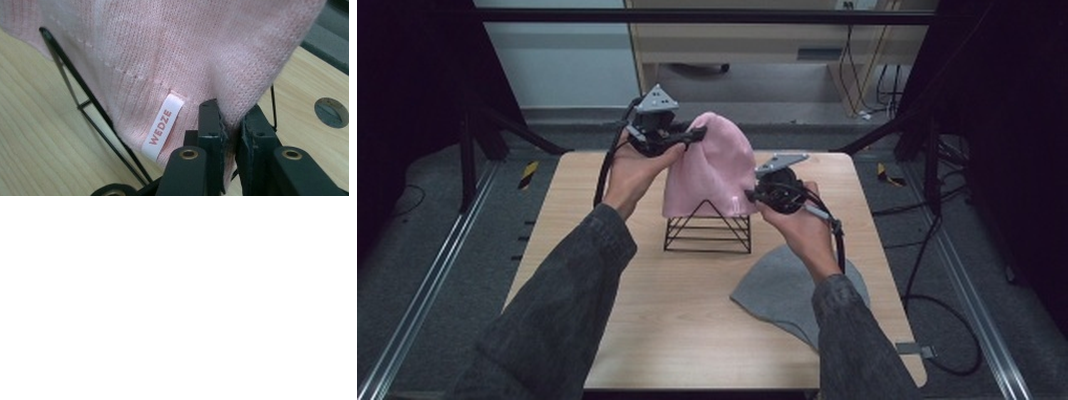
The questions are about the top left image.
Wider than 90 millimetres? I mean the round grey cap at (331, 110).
No
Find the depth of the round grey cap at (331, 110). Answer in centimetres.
I'd estimate 32.5 centimetres.
